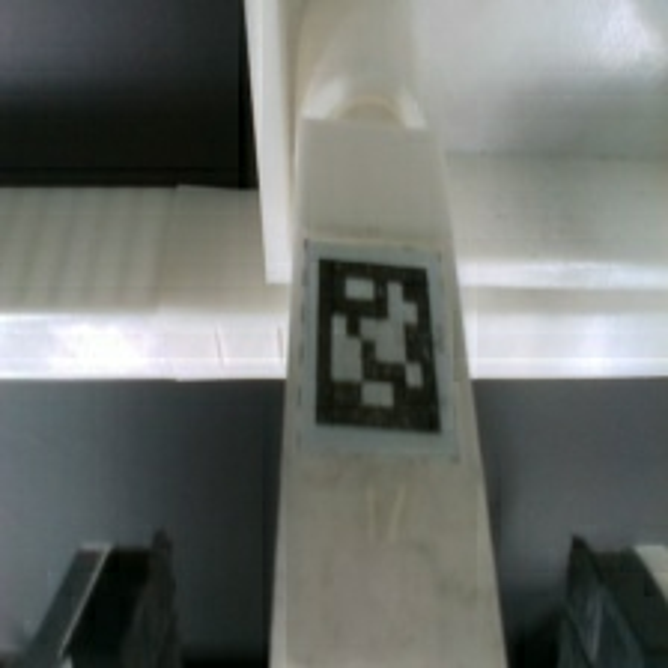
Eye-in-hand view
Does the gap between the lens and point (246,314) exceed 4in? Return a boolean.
true

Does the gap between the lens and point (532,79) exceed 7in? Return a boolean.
false

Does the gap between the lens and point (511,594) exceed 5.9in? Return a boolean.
true

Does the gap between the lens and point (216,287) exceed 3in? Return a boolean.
true

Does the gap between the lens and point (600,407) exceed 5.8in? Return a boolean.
true

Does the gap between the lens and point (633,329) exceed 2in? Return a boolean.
true

